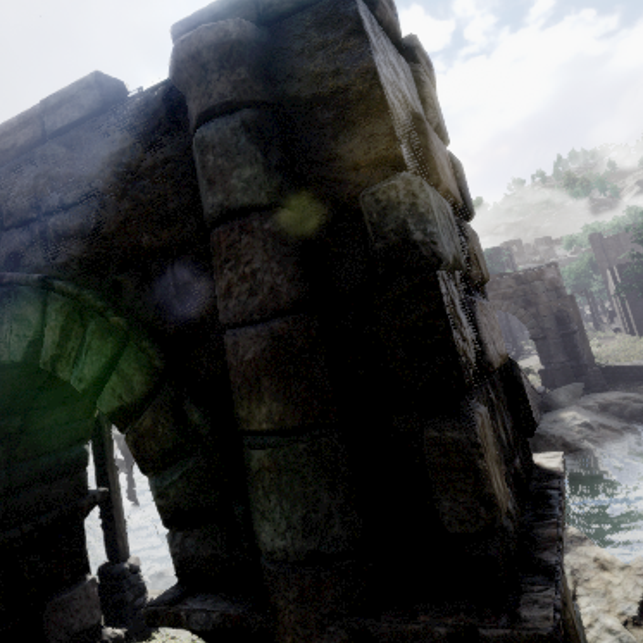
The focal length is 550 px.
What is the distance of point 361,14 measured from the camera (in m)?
3.13

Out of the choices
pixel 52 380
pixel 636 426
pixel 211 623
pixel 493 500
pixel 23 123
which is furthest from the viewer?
pixel 636 426

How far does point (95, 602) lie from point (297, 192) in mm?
6603

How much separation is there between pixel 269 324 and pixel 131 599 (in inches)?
333

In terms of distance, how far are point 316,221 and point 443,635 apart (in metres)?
2.14

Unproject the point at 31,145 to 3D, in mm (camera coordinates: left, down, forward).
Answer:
(2410, -1469, 4169)

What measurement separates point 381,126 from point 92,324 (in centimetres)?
251

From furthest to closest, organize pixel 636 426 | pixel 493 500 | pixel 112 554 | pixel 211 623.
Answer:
1. pixel 636 426
2. pixel 112 554
3. pixel 211 623
4. pixel 493 500

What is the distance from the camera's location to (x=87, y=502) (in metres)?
7.27

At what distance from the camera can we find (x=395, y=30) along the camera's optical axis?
3.80 m

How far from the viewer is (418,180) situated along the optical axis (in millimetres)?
2995

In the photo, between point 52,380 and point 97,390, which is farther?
point 52,380

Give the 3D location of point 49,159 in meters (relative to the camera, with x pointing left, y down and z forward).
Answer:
(2.23, -1.33, 4.13)

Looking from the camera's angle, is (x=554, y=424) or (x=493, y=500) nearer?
(x=493, y=500)

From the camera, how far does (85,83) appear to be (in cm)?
387

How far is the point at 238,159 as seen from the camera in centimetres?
315

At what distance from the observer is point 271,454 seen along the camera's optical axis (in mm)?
3084

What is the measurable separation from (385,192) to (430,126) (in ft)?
4.31

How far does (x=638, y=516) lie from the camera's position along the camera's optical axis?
19.0 metres

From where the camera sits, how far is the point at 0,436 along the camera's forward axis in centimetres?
598

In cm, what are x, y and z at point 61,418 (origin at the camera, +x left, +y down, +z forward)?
(327, 117, 674)

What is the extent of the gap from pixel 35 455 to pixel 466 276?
544 centimetres

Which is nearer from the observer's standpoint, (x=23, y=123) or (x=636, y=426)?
(x=23, y=123)
